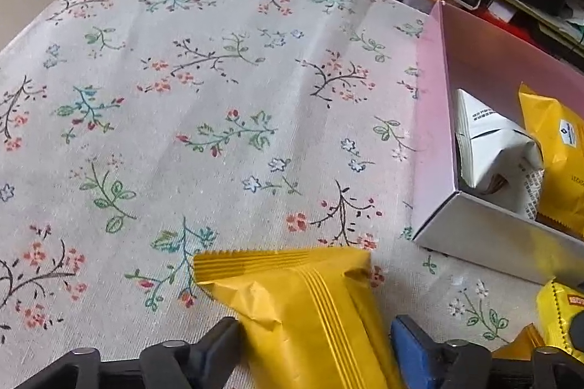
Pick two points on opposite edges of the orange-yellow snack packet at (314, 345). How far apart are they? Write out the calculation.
True size ≈ 4.7 cm
Edge pixels: (248, 366), (383, 325)
Size in the image = √((383 - 248)² + (366 - 325)²) = 141 px
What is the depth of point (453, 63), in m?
0.298
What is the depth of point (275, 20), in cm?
26.8
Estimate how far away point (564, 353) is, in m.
0.087
